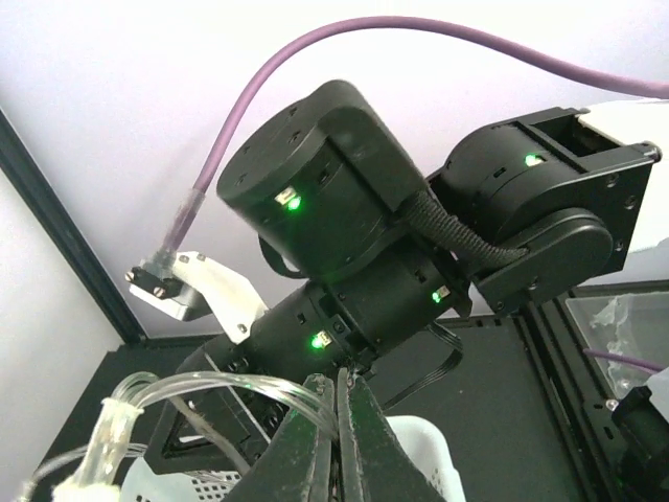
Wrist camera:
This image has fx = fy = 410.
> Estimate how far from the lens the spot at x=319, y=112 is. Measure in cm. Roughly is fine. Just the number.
14
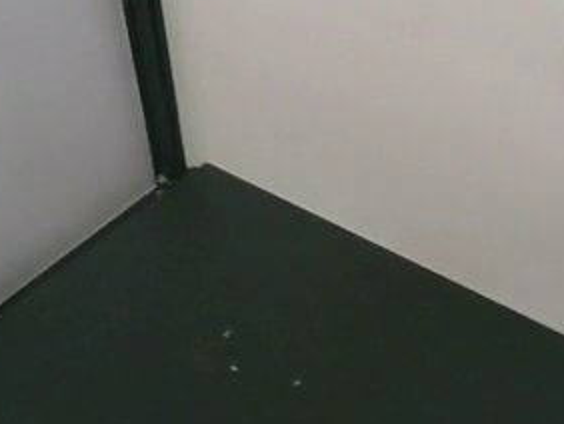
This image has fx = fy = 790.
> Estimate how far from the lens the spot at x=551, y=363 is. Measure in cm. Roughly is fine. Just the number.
68
